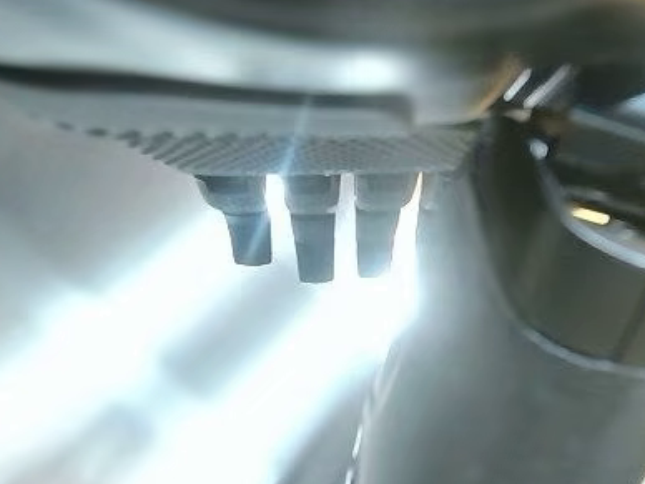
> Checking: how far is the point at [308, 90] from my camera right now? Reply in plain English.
Approximately 6.1 cm.
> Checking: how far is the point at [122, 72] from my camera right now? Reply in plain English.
Approximately 5.9 cm.
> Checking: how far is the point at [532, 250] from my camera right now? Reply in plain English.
Approximately 5.0 cm.
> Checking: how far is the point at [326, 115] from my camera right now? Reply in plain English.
Approximately 6.6 cm.
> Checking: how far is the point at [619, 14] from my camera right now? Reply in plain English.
Approximately 4.8 cm.
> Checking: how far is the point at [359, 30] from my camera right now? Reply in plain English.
Approximately 5.1 cm.
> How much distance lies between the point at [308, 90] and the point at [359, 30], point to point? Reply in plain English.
approx 1.1 cm
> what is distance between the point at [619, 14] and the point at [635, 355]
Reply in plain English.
Approximately 3.3 cm.
